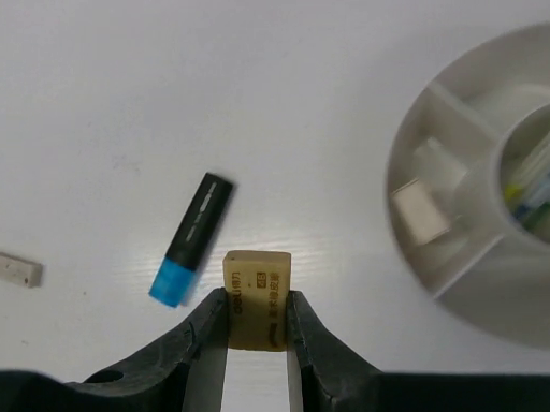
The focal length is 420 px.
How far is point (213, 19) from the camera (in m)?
0.331
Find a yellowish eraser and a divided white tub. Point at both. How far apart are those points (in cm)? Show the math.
Yellowish eraser: at (257, 297), depth ≈ 13.8 cm
Divided white tub: at (485, 283), depth ≈ 25.1 cm
Difference across the image ≈ 13.2 cm
Depth difference = 25.1 − 13.8 = 11.3 cm
Distance = √(difference across the image² + depth difference²) = √(13.2² + 11.3²) = 17.4 cm
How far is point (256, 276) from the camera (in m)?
0.135
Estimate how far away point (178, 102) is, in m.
0.336
